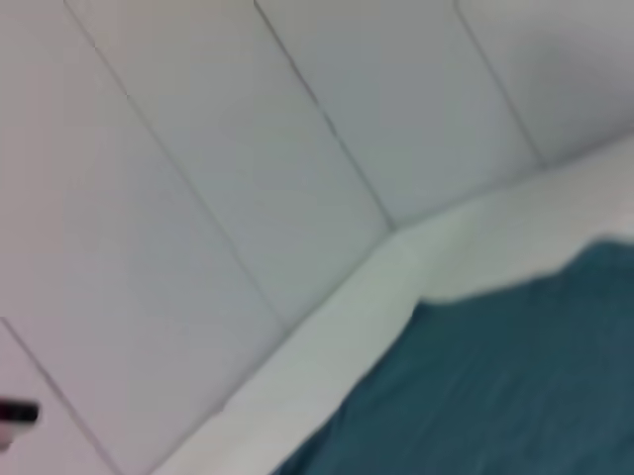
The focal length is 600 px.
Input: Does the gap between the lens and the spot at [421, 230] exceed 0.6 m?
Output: Yes
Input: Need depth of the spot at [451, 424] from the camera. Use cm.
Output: The spot at [451, 424] sits about 54.0 cm away.
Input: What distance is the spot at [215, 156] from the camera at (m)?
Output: About 1.123 m.
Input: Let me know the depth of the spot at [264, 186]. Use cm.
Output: It's about 116.8 cm away.
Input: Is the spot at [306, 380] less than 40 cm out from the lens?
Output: No
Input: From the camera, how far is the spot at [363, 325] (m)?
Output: Looks like 0.942 m.
